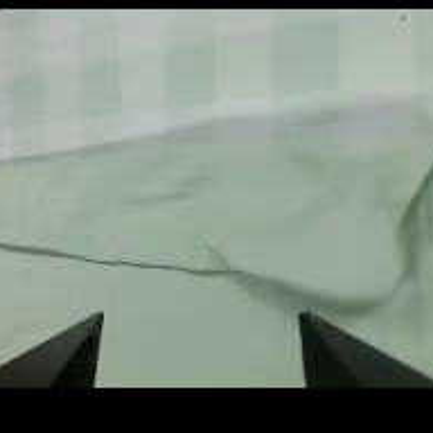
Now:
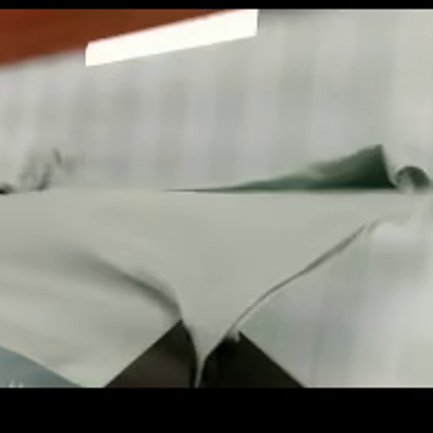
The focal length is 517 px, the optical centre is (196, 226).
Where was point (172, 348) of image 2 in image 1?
on the gripper
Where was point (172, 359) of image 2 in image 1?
on the gripper
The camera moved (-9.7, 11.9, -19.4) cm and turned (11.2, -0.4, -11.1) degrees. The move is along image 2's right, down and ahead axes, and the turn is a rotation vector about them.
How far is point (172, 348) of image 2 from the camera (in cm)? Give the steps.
Same point in image 1: it moves with the camera, so can't triangulate
Depth by eye ≈ 15.7 cm
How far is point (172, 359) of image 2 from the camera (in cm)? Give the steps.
Same point in image 1: it moves with the camera, so can't triangulate
Depth by eye ≈ 14.9 cm
